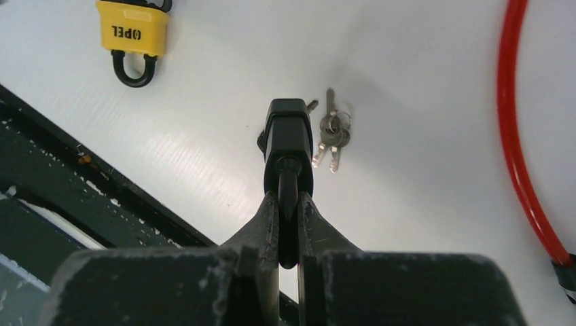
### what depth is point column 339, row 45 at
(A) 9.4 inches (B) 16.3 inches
A

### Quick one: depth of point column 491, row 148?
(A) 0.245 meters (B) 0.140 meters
A

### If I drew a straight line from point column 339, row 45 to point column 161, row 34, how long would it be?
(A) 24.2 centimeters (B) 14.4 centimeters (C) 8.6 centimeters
B

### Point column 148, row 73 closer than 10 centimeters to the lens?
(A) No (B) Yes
A

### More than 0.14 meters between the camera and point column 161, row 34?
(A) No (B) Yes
B

